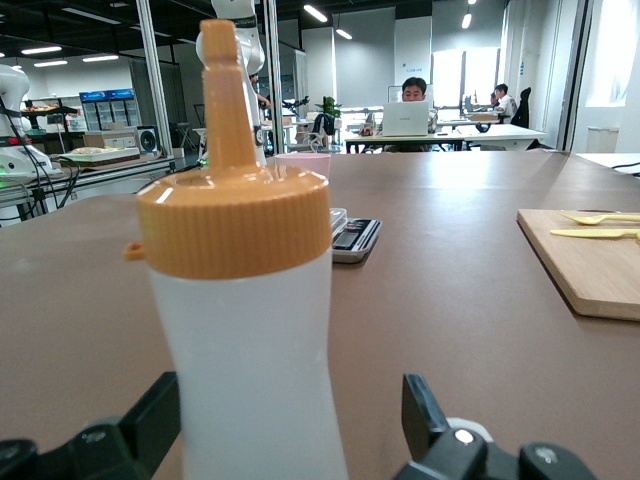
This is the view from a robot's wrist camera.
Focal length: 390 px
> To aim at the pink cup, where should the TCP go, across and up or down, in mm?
Right by 6 mm and up by 122 mm.
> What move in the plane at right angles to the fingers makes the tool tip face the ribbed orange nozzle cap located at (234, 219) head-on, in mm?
Left by 9 mm and up by 73 mm.
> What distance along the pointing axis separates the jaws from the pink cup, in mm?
356 mm.
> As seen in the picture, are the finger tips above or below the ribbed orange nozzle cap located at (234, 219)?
Below.
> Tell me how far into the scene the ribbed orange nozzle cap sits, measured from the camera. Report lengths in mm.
86 mm.
